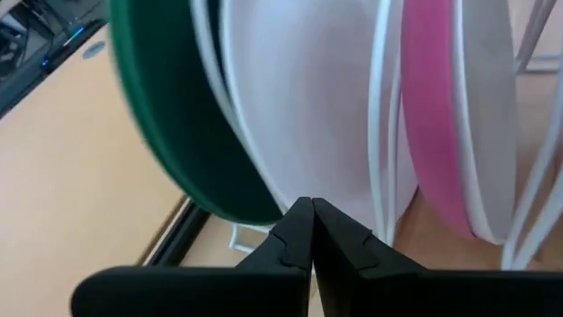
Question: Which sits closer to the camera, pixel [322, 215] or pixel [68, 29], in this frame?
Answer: pixel [322, 215]

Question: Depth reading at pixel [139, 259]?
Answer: 0.336m

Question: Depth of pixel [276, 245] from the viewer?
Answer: 0.068m

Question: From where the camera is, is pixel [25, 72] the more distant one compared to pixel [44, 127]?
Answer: yes

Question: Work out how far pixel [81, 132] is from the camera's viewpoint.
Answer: 0.564m

